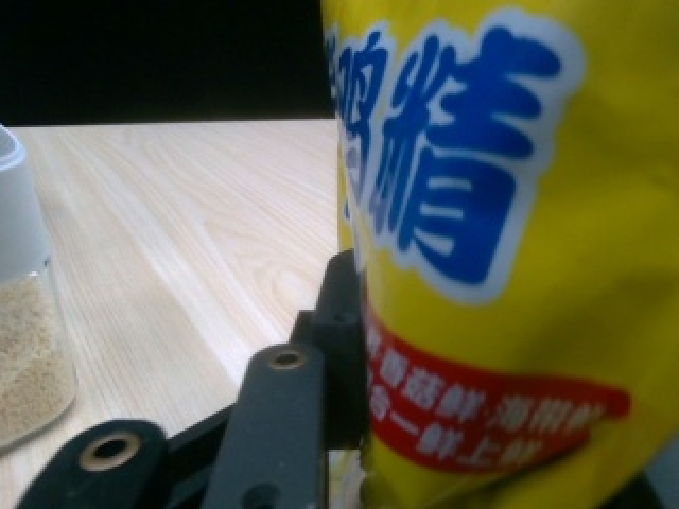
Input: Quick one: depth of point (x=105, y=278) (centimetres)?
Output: 27.9
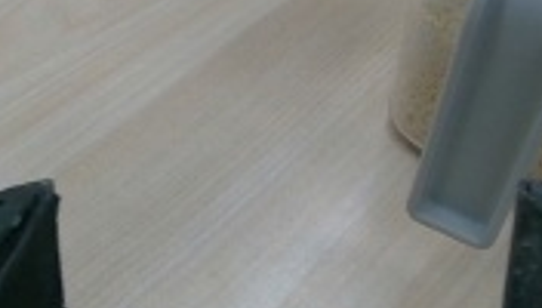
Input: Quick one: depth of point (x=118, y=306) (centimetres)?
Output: 17.3
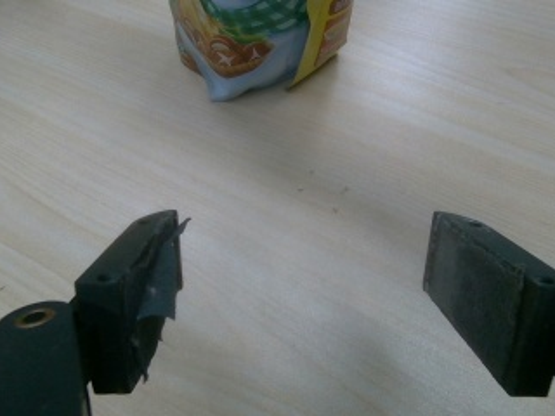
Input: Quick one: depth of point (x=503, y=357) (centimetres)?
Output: 7.1
